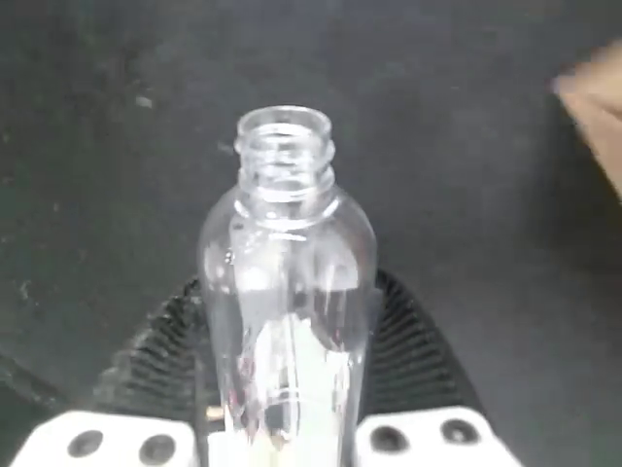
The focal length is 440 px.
| true distance pixel x=238, y=43 to pixel x=502, y=208 | 3.9 inches |
| excess range of pixel x=592, y=255 relative to pixel x=238, y=43 | 1.2 inches |
| camera-to-pixel x=502, y=208 distance | 5.9 inches |
| depth of pixel x=619, y=277 | 6.4 inches |
